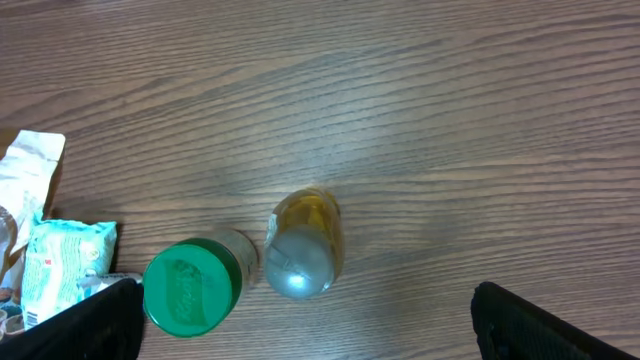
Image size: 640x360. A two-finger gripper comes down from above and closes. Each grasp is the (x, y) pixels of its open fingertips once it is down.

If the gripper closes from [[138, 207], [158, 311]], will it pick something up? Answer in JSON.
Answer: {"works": false, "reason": "slips"}

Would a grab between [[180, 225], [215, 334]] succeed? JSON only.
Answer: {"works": true}

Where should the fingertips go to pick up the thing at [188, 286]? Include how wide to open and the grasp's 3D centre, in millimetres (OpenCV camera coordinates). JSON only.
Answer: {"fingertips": [[174, 231], [239, 321]], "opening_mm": 86, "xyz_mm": [-86, 76, 253]}

